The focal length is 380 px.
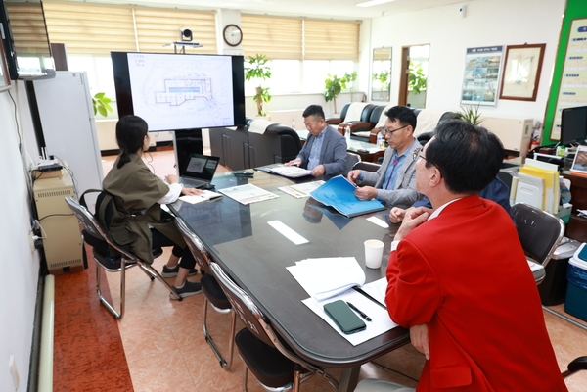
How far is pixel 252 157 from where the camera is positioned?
16.9 ft

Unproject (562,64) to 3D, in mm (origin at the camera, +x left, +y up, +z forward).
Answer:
(-3976, 1948, 5629)

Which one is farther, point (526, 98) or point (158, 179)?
point (526, 98)

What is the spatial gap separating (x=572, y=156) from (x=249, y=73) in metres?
6.12

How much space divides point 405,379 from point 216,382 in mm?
992

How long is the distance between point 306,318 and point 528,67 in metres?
6.83

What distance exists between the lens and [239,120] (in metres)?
3.55

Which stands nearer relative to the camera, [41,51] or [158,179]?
[158,179]

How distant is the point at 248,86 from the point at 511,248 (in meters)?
8.20

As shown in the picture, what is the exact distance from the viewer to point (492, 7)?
6.70 m

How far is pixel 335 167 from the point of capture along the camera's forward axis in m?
3.15

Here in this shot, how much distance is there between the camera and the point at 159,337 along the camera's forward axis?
232 cm

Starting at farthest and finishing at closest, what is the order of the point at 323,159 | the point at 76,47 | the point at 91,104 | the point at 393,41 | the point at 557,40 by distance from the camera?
the point at 393,41, the point at 76,47, the point at 557,40, the point at 91,104, the point at 323,159

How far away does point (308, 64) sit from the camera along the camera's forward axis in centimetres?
943

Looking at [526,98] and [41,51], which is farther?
[526,98]

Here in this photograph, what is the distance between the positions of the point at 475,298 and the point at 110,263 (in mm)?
2195

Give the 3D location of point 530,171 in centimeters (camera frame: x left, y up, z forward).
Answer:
(-175, 18, 280)

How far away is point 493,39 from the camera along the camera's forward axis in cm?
676

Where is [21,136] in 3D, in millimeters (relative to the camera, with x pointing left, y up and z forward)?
(2341, 509, 3268)

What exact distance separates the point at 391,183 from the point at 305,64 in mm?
7443

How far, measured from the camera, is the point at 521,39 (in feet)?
20.8

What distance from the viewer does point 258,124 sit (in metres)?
4.94

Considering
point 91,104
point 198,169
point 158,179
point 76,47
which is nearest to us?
point 158,179
